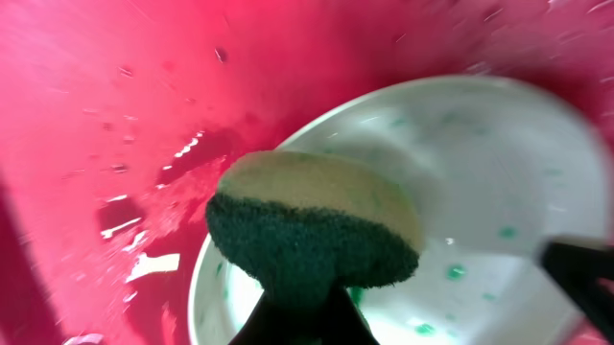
> Find the depth of point 289,203.
Around 7.4cm
> How do point 377,247 and point 26,294 compare, which is closer to the camera?
Point 377,247
> Find the distance between point 531,116 and point 396,315.
Around 11.2cm
> If I'm looking through this camera, how far away is point 531,116?
Around 12.9cm
> Please compare point 20,254 and point 396,315 and say which is nearer to the camera.
Point 20,254
> Can you estimate how far point 289,203 is from point 26,294?
Around 11.7cm
> Along the viewing direction, how far away is point 448,103?
Around 11.8cm
> Could you tell me how far apart point 377,247 and point 448,103 really are?
Around 7.1cm
